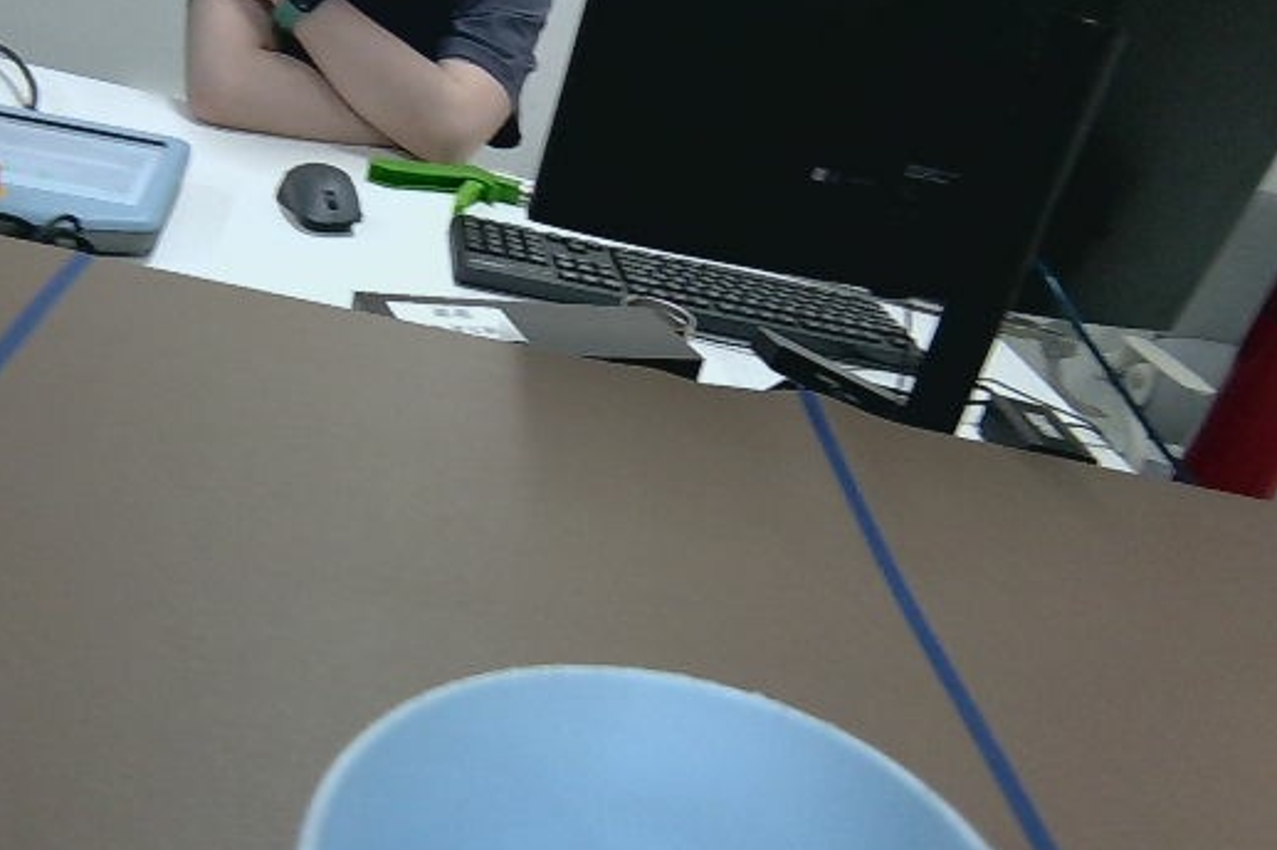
If a hook dragged the mouse horizontally until it reached the nearer side edge of the picture, would it move left or right?
(A) left
(B) right
(A) left
To pan the camera from the black monitor toward the mouse, which way should it turn, left or right?
(A) right
(B) left
(B) left
For someone being photographed and looking back at this camera, is the black monitor on their left or right?
(A) left
(B) right
(A) left
